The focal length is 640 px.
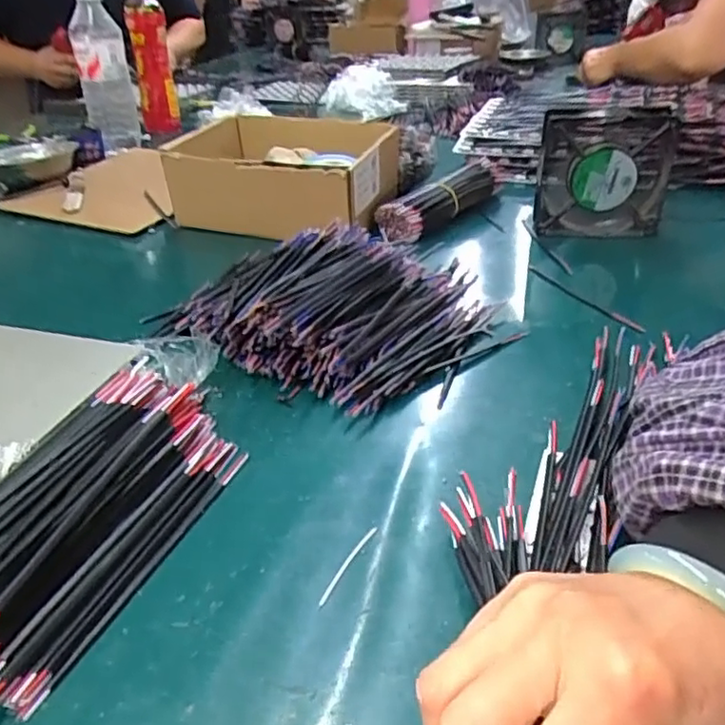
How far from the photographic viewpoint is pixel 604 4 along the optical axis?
2.168 metres

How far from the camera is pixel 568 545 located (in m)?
0.314

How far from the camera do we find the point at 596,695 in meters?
0.181

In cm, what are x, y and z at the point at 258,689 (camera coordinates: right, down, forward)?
(-4.4, 13.9, 27.0)

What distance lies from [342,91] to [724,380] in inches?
48.22

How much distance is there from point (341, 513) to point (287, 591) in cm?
5.6

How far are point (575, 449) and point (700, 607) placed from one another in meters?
0.164

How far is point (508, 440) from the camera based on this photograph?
1.305 feet

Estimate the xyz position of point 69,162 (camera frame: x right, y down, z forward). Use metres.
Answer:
(-0.414, -0.283, 0.900)

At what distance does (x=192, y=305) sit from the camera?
0.536 m

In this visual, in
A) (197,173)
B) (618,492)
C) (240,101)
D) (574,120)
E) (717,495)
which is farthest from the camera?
(240,101)

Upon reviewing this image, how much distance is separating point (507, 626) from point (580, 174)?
535 millimetres

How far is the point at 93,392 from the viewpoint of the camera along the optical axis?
40.3cm

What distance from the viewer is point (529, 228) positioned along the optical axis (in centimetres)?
68.9

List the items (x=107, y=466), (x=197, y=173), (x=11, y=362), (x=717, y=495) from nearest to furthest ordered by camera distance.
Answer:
1. (x=717, y=495)
2. (x=107, y=466)
3. (x=11, y=362)
4. (x=197, y=173)

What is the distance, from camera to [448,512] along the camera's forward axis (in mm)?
322

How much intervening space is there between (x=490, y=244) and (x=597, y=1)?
6.322ft

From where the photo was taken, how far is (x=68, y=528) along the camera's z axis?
318 mm

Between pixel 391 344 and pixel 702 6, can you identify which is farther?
pixel 702 6

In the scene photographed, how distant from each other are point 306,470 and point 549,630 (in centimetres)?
21.0

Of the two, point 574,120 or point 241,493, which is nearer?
point 241,493

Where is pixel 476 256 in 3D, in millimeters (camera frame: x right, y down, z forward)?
(115, -107, 643)

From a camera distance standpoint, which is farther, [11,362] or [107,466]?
[11,362]
